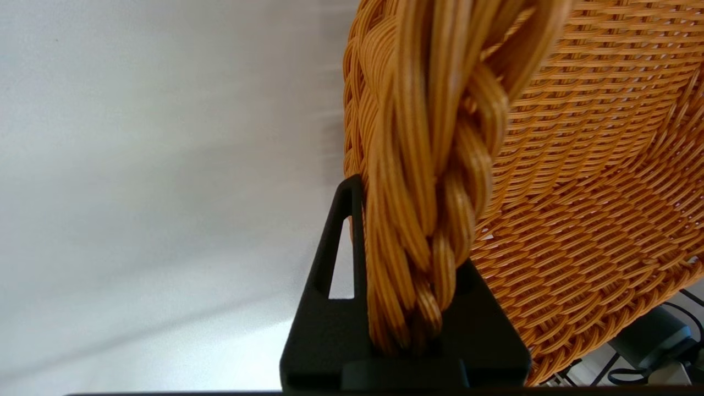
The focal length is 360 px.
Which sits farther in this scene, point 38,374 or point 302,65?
point 38,374

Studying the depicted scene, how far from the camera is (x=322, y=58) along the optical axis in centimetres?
14.7

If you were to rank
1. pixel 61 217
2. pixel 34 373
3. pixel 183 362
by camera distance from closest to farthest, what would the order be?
pixel 61 217
pixel 34 373
pixel 183 362

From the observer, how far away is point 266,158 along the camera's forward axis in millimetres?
161

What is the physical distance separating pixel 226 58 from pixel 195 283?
0.11 metres

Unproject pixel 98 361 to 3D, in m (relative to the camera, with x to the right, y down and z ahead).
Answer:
(-0.135, 0.082, 0.182)

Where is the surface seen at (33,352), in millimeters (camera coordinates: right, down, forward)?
(-150, 69, 164)

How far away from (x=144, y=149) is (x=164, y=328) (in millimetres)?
106

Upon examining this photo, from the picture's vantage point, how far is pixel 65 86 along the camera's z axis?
0.378ft

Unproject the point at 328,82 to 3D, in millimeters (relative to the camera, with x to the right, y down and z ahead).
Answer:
(-13, -52, 154)

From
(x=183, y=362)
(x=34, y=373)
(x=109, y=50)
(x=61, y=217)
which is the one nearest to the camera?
(x=109, y=50)

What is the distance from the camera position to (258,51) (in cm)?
13.5

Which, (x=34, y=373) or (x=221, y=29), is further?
(x=34, y=373)

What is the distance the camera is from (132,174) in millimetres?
139

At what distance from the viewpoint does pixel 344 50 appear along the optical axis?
149 millimetres

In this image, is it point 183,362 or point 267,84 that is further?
point 183,362

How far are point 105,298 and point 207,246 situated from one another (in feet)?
0.17

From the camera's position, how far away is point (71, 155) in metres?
0.13

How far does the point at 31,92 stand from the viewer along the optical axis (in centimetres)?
11.2

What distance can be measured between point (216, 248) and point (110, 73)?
0.09 meters

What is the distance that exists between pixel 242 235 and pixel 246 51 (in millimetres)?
88

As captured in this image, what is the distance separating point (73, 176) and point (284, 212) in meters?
0.09

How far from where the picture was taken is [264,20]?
0.13 metres
